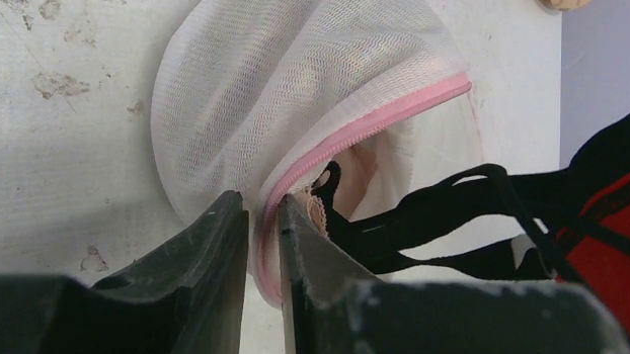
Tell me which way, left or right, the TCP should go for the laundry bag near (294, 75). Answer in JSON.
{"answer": "right"}
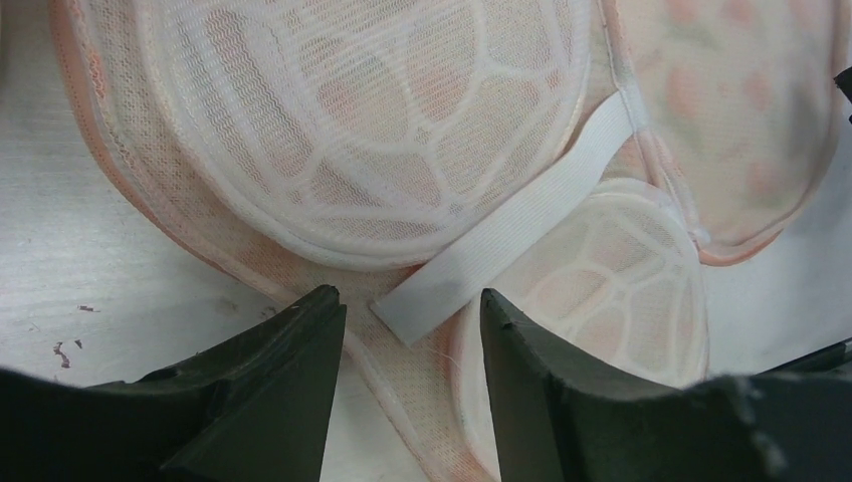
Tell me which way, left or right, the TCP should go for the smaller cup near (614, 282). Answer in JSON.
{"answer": "right"}
